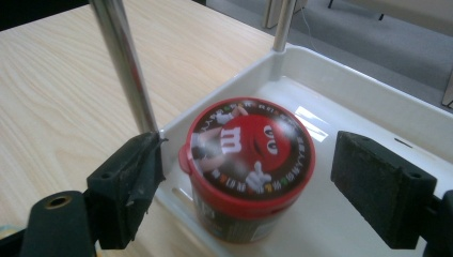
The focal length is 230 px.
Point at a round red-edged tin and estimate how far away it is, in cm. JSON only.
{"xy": [247, 151], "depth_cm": 11.1}
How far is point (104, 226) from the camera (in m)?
0.066
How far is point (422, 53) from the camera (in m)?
1.445
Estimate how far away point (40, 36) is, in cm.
35.8
